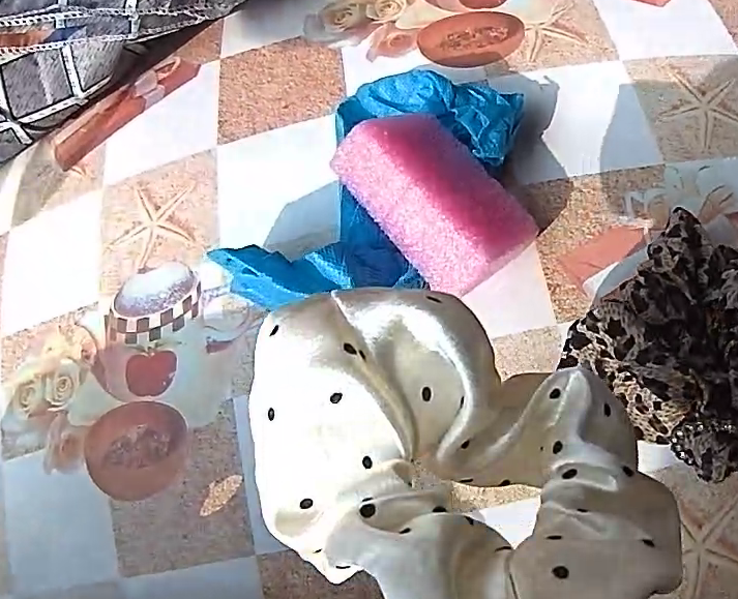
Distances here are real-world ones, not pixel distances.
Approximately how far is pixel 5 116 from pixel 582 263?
0.990ft

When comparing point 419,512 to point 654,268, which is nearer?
point 419,512

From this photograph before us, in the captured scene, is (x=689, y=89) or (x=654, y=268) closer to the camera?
(x=654, y=268)

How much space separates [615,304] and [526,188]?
84 mm

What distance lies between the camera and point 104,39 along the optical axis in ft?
0.94

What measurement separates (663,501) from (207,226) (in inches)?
9.23

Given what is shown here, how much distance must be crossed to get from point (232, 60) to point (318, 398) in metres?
0.27

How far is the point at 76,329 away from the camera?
0.28m

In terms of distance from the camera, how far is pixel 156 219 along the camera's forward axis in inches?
11.44

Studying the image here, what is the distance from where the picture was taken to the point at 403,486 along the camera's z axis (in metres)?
0.10

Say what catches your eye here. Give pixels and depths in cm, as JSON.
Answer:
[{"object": "blue cloth", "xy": [302, 267], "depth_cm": 21.8}, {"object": "cream dotted scrunchie", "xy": [447, 458], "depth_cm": 10.5}, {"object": "leopard scrunchie", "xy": [711, 360], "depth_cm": 19.1}, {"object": "pink sponge", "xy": [432, 205], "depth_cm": 20.8}]

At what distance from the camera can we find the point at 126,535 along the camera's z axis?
23.7 centimetres

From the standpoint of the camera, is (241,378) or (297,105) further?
(297,105)

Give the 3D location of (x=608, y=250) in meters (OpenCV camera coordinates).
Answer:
(0.093, -0.021, 0.239)

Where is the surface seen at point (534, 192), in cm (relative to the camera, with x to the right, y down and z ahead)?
(6.6, -4.5, 25.5)

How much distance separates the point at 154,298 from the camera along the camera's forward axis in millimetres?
274

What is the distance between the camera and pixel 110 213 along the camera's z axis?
298 mm

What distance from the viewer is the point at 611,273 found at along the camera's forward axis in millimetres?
235
